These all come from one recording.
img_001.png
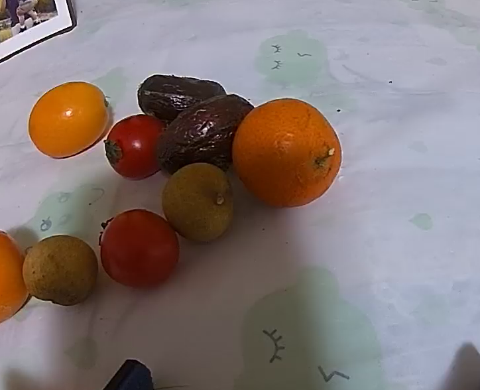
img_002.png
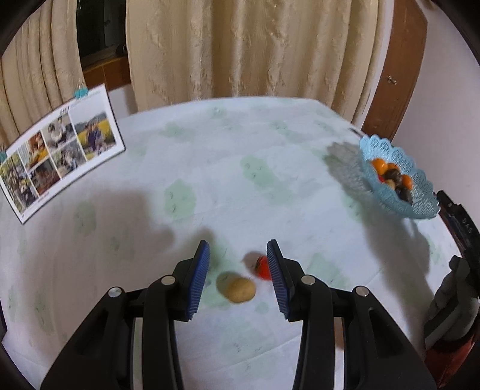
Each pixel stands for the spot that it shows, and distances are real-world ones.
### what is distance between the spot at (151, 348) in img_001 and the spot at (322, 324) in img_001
56 mm.

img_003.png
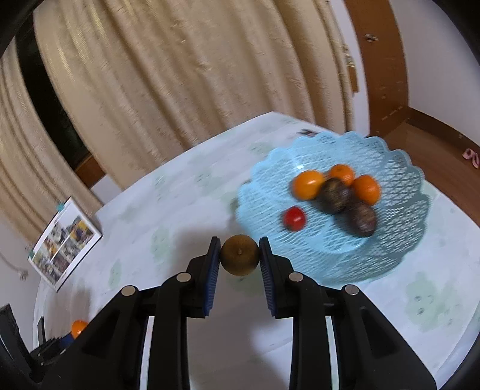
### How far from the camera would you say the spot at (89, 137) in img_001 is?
202 mm.

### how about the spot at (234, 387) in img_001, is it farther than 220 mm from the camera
Nope.

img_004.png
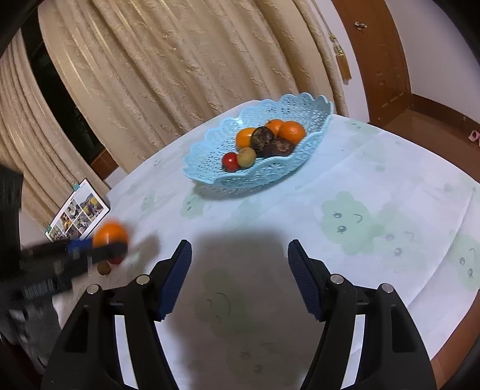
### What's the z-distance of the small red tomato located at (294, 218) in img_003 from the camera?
204 mm.

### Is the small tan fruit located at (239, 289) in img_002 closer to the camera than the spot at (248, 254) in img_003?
Nope.

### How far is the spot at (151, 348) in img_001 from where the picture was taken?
122 mm.

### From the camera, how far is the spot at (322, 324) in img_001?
122 mm.

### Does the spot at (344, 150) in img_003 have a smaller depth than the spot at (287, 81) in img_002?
Yep.

